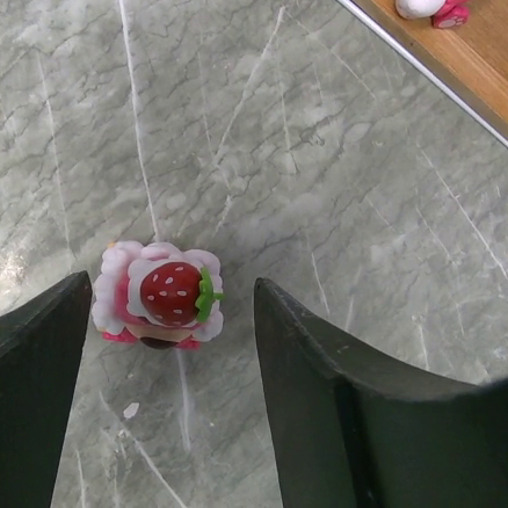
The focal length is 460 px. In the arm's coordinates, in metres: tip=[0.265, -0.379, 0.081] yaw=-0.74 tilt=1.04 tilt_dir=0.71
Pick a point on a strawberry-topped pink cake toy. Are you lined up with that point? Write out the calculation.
Strawberry-topped pink cake toy: pixel (158, 292)
Where the gripper would land, going straight down: (170, 286)
Offset right in the picture ≈ -0.005 m
Offset up in the picture ≈ -0.002 m
Picture right, in the arm's axes = (cos(yaw), sin(yaw)) = (cos(-0.74), sin(-0.74)) = (0.738, -0.674)
Picture up, in the arm's axes = (-sin(yaw), cos(yaw)) = (0.674, 0.738)
Move = offset right × picture right + offset up × picture up = -0.005 × (0.738, -0.674) + (-0.002) × (0.674, 0.738) = (-0.005, 0.002) m
Goal = tip + move = (0.265, -0.379) + (-0.005, 0.002) = (0.260, -0.377) m
Distance to move = √((-0.005)² + 0.002²) = 0.005 m
Lined up (within 0.02 m)? 0.005 < 0.02, so yes
